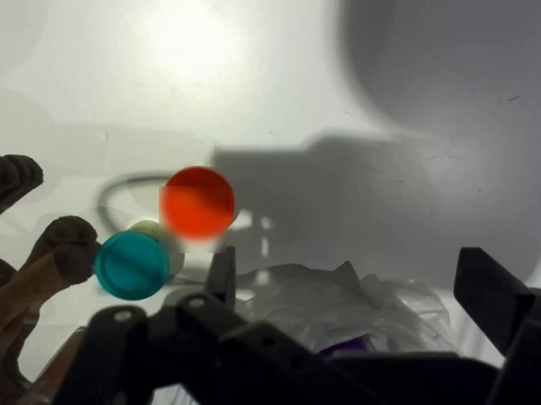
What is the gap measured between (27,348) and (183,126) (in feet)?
0.77

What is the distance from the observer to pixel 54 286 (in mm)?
291

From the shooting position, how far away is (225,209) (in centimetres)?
28.6

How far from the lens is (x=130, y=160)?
1.067 feet

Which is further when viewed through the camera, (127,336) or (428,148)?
(428,148)

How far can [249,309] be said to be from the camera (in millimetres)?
337

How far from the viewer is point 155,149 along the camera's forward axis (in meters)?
0.33

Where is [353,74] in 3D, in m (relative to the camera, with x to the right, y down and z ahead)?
(0.064, -0.100, 0.323)

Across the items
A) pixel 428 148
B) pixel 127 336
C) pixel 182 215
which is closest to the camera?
pixel 127 336

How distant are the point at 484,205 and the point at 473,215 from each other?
1.3cm

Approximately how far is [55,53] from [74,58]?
0.045 ft

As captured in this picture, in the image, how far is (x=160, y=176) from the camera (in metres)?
0.33

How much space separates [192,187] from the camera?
0.921 feet

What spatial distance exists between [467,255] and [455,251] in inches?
9.26

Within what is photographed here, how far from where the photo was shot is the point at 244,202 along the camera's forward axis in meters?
0.34

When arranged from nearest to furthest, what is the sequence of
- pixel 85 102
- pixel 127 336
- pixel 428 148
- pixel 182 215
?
pixel 127 336 < pixel 182 215 < pixel 85 102 < pixel 428 148

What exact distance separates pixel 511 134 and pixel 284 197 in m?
0.20

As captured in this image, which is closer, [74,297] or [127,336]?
[127,336]

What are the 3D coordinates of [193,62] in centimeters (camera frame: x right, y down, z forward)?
(-5.8, -10.6, 31.2)

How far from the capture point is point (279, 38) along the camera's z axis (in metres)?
0.31

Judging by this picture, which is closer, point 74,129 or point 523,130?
point 74,129

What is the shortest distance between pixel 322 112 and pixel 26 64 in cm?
22.3

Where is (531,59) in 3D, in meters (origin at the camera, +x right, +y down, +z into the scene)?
(0.209, -0.115, 0.333)
